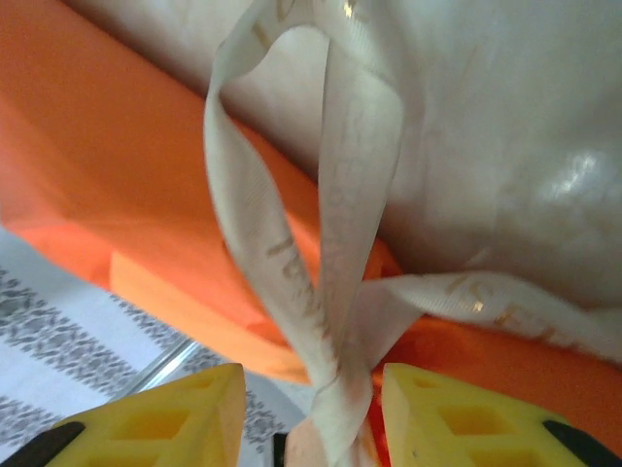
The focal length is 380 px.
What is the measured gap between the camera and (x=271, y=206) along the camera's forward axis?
94mm

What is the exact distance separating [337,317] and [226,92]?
0.118m

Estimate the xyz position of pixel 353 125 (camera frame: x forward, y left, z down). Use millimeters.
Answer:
(107, -12, -31)

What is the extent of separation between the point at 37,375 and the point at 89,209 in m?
0.616

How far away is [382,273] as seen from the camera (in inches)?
5.64

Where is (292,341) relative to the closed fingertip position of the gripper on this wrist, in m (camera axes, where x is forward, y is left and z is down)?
(0.019, 0.006, -0.005)

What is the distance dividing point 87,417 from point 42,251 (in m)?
0.192

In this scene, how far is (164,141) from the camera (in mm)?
158

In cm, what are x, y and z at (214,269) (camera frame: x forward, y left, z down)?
(13.6, 3.5, 1.1)

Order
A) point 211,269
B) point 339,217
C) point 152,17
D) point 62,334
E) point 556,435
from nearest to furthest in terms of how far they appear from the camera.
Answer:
1. point 556,435
2. point 339,217
3. point 211,269
4. point 152,17
5. point 62,334

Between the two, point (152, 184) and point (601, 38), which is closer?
point (601, 38)

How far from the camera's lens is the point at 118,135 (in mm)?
160

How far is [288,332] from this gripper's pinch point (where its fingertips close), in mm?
20

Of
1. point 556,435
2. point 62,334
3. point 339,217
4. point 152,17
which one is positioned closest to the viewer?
point 556,435

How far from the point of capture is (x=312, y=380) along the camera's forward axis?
0.122m

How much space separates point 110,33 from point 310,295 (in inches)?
8.50

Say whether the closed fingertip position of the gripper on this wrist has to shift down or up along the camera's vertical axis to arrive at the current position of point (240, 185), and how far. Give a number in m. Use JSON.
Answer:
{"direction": "up", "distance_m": 0.047}

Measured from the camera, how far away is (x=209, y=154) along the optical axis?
8.2 centimetres

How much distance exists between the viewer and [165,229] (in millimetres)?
139

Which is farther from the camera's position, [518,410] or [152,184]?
[152,184]

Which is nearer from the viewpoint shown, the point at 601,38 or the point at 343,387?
the point at 601,38

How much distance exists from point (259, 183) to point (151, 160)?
3.30 inches

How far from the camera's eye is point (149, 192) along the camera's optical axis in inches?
5.73

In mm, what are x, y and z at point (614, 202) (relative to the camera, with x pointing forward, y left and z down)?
(87, -70, -8)

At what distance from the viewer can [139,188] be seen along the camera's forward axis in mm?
147

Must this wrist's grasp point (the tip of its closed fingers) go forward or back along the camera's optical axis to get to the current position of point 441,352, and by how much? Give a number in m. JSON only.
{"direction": "forward", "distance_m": 0.026}

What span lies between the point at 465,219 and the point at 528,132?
0.123 feet
